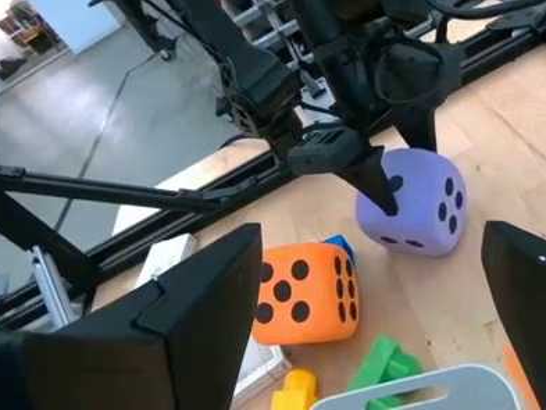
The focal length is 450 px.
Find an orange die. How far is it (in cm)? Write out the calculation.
Location: (307, 299)
Opposite edges: (305, 243), (305, 342)
Apparent size = 342 − 243 = 99 px
Actual size ≈ 7.7 cm
Depth = focal length × actual size / apparent size = 450 × 7.7 / 99 = 35.0 cm
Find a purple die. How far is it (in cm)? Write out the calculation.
Location: (423, 231)
Opposite edges: (403, 249), (421, 150)
Apparent size = √((421 − 403)² + (249 − 150)²) = 101 px
Actual size ≈ 9.1 cm
Depth = focal length × actual size / apparent size = 450 × 9.1 / 101 = 40.5 cm
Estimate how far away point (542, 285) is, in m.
0.080
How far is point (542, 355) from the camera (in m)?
0.081
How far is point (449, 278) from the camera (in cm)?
40.7
